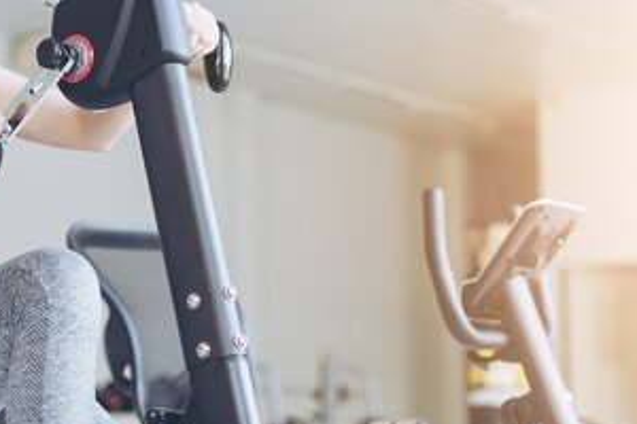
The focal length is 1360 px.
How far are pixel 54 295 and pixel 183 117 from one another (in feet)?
0.75

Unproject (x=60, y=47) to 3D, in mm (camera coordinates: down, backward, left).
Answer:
(-169, -1386, 265)

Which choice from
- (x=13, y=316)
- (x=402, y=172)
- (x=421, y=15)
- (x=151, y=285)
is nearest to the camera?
(x=13, y=316)

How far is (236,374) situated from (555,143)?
8.40 m

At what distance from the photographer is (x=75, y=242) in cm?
301

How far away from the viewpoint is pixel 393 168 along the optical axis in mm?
10932

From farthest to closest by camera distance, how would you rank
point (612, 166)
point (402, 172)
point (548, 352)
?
point (402, 172)
point (612, 166)
point (548, 352)

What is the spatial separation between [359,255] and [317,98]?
1488 millimetres

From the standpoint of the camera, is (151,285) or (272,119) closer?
(151,285)

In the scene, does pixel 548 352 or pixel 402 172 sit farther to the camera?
pixel 402 172

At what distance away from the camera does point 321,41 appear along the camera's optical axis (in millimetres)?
8202

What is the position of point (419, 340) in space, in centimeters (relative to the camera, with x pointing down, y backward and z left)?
(103, -1100, -80)

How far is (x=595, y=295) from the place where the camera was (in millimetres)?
9389

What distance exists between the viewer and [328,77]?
900 centimetres

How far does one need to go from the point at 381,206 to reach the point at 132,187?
3.06m

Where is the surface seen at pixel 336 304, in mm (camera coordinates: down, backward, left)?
(692, -10237, -133)

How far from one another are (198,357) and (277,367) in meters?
8.19

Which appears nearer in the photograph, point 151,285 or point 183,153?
point 183,153

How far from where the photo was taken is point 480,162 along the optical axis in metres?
11.5

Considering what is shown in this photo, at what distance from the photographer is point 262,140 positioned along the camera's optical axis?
31.5 feet

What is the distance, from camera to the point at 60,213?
308 inches

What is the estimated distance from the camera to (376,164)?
1076 cm

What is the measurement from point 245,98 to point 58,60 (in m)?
7.81
